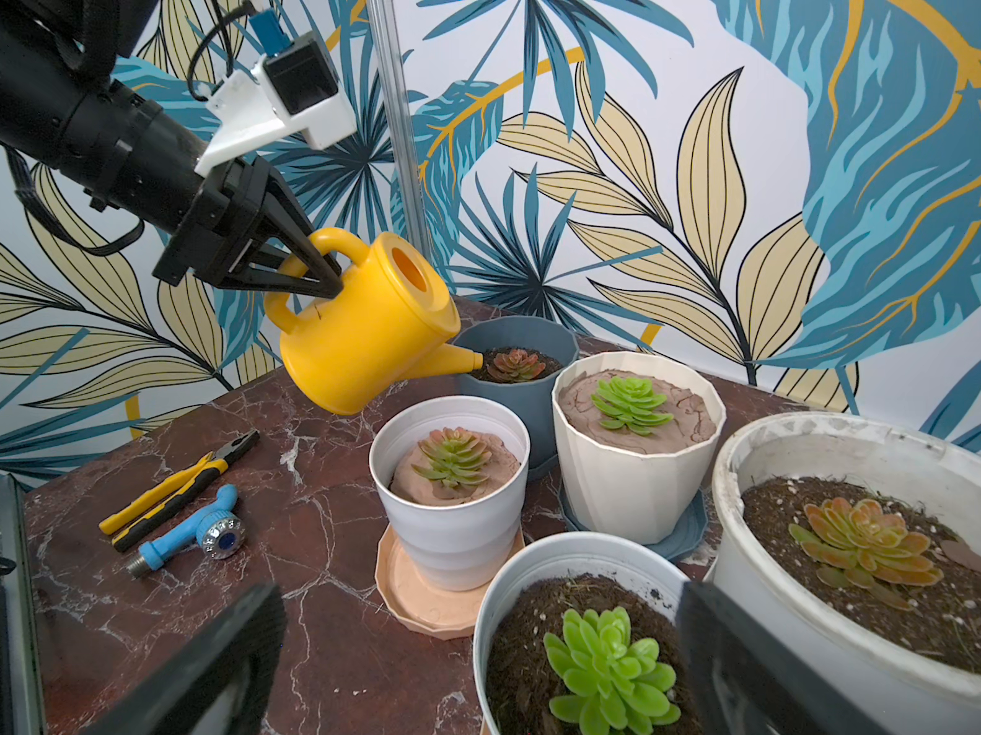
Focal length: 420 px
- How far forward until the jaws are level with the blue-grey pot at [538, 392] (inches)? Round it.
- 11 in.
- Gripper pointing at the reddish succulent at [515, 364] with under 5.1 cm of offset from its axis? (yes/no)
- No.
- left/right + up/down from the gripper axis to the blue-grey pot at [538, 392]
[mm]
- 53 mm right / 107 mm down.
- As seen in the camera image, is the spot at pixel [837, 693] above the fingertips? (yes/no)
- No.
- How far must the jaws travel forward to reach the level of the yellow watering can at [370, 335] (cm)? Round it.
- 23 cm.
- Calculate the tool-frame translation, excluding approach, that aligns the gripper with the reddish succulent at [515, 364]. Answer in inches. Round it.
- 1 in right / 4 in down.
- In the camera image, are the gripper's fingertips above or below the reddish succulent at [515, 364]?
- Below.
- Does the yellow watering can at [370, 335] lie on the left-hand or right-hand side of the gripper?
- Left.
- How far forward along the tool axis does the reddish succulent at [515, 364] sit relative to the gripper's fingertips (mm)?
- 338 mm.
